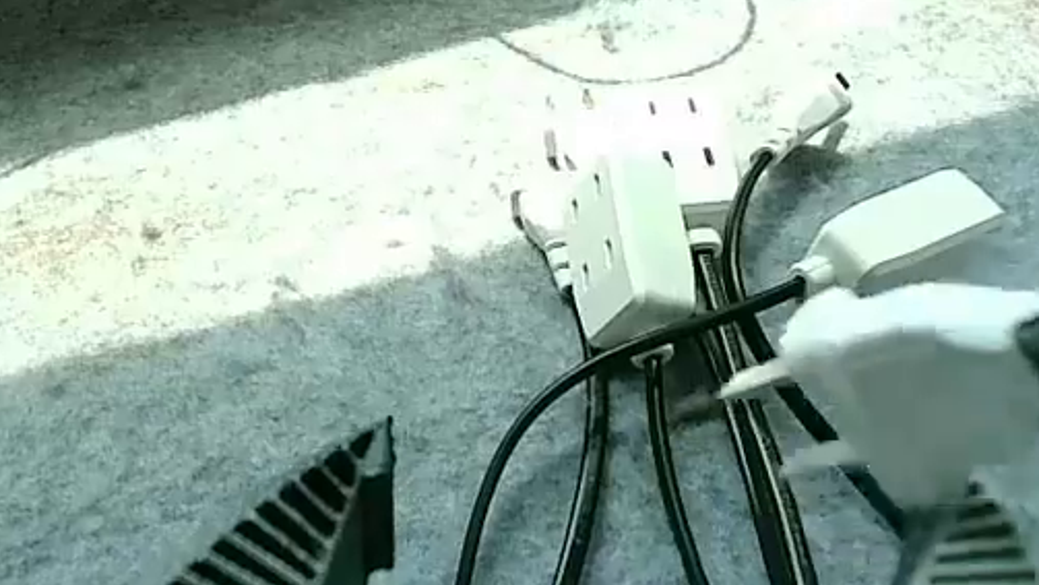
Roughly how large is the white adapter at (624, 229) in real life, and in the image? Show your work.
Actual size ≈ 5.0 cm
Endpoints: (612, 153), (641, 333)
Size in pixels = √((641 − 612)² + (333 − 153)²) = 182 px
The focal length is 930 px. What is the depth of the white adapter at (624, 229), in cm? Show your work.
Distance from the camera = focal length × actual size / size in pixels = 930 × 5.0 / 182 = 25.5 cm
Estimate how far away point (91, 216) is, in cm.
30.0
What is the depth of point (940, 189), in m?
0.249
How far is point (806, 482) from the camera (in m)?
0.222
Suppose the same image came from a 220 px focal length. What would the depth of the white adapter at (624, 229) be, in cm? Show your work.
Distance from the camera = focal length × actual size / size in pixels = 220 × 5.0 / 182 = 6.0 cm
